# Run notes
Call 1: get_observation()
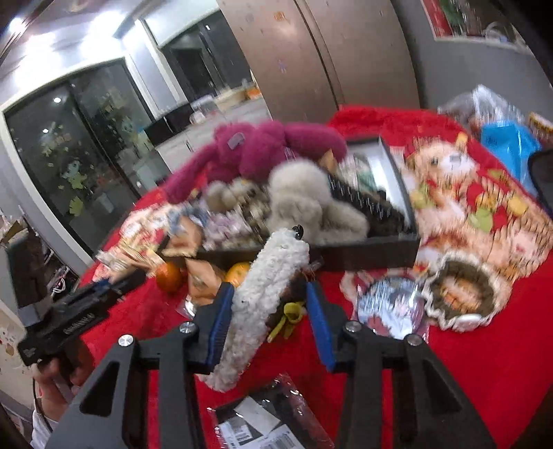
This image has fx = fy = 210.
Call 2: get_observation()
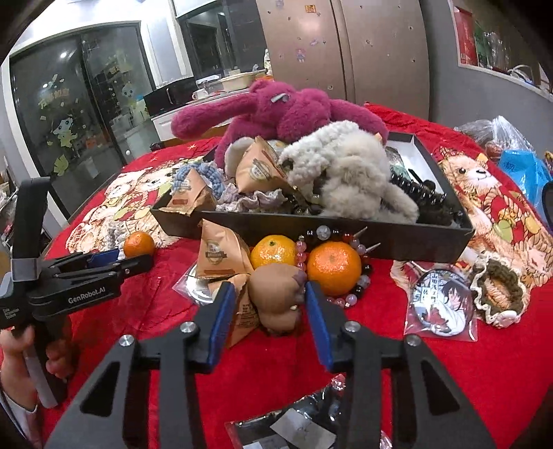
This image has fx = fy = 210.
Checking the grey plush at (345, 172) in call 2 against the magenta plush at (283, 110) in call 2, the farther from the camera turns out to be the magenta plush.
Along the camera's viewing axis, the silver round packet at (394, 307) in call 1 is 13.5cm out.
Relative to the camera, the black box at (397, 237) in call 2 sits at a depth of 13.5cm.
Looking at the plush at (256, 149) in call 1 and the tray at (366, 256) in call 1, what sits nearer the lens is the tray.
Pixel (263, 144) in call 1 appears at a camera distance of 23.3cm.
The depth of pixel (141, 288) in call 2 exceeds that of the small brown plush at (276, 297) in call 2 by 6.6cm.
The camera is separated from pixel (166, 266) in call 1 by 24.4cm.
